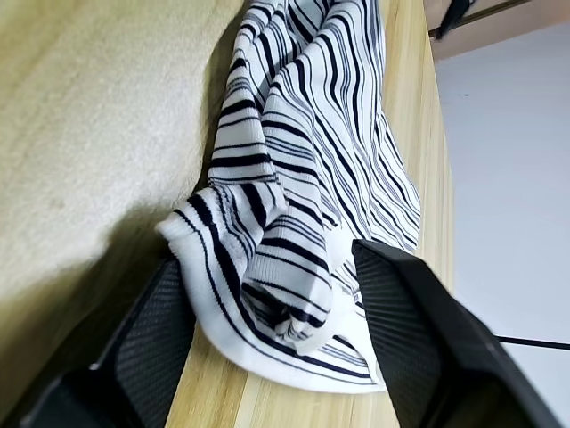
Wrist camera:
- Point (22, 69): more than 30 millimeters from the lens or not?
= yes
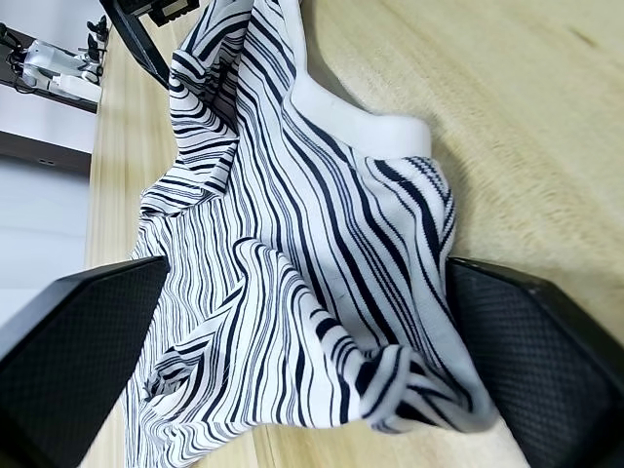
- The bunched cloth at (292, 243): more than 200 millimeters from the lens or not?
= no
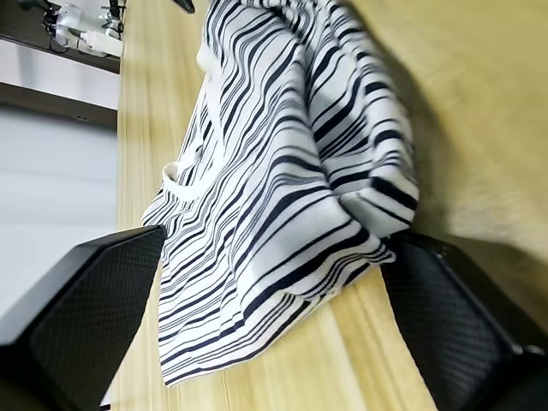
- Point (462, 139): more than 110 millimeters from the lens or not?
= no
